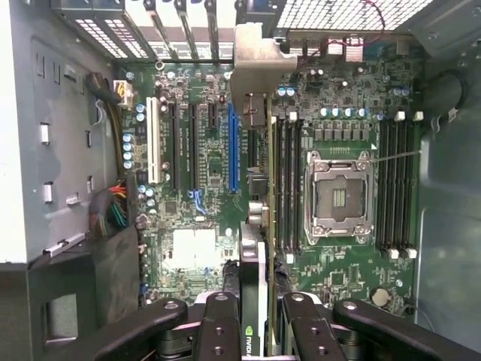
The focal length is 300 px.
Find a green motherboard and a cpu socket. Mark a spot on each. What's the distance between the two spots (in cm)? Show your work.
Green motherboard: at (192, 210), depth ≈ 31.7 cm
Cpu socket: at (338, 189), depth ≈ 32.1 cm
Difference in the image plane ≈ 15.9 cm
Depth difference = 32.1 - 31.7 = 0.4 cm
Straight-line distance = sqrt(difference in the image plane^2 + depth difference^2) = sqrt(15.9^2 + 0.4^2) = 15.9 cm
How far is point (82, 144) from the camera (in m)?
0.239
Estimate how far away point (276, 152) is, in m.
0.313
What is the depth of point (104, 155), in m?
0.280
